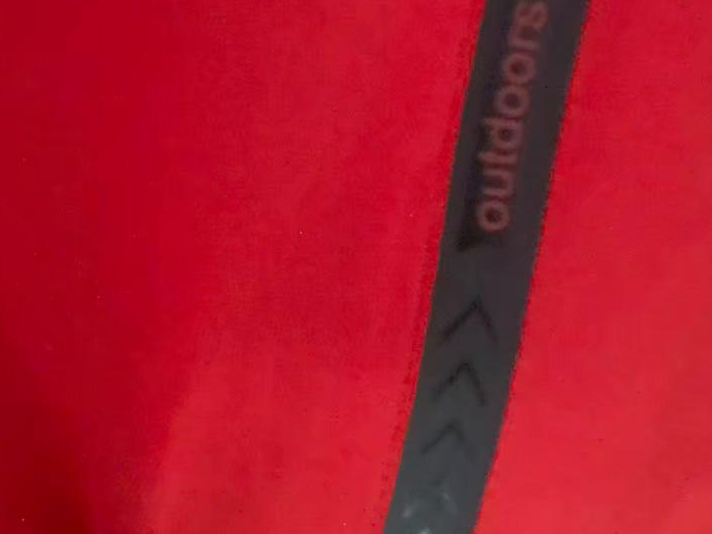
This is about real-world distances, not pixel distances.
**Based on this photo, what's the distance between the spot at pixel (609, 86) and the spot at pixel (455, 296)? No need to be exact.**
Estimated: 3 centimeters.

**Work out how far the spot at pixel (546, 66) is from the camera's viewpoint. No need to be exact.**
The depth is 10 centimeters.

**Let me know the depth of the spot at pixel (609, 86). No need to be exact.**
I'd estimate 11 centimeters.

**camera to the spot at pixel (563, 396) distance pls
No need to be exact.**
About 12 centimeters from the camera.

